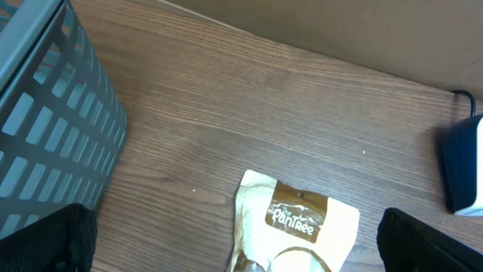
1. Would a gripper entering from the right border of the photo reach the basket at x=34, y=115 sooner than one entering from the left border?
no
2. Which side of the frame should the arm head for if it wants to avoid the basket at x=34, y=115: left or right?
right
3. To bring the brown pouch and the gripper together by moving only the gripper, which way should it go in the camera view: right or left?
right
